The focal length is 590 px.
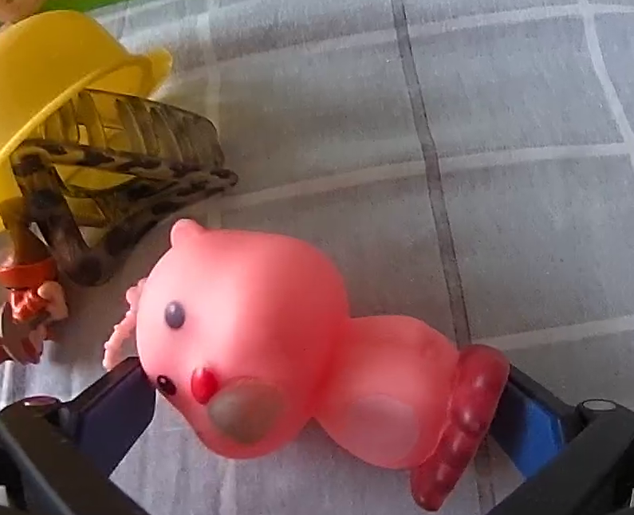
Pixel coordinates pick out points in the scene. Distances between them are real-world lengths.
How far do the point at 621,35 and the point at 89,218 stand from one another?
200mm

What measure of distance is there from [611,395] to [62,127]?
165 mm

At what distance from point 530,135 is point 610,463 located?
135mm

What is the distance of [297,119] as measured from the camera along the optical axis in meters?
0.197

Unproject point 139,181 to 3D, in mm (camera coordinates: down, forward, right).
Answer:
(-23, 173, -53)

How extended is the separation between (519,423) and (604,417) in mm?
23

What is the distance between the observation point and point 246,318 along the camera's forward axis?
0.354 feet

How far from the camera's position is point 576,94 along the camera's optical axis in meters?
0.187

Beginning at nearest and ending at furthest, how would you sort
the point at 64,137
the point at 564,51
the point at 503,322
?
the point at 64,137, the point at 503,322, the point at 564,51

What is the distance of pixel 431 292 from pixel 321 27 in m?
0.108

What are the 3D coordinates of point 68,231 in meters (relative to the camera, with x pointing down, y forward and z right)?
(-0.007, 0.169, -0.075)

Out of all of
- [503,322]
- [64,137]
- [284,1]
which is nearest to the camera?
[64,137]

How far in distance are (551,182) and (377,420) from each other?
0.105 m

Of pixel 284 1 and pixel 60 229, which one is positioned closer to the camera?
pixel 60 229

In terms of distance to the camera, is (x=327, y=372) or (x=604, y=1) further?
(x=604, y=1)

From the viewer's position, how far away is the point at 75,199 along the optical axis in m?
0.168

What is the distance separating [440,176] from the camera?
182 millimetres

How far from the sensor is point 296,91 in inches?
7.92

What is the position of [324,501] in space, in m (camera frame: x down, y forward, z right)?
(0.066, 0.152, 0.002)

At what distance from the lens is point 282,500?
0.504 ft

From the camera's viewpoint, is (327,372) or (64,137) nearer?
(327,372)

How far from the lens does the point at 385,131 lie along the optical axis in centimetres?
19.1

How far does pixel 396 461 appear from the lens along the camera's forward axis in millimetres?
115
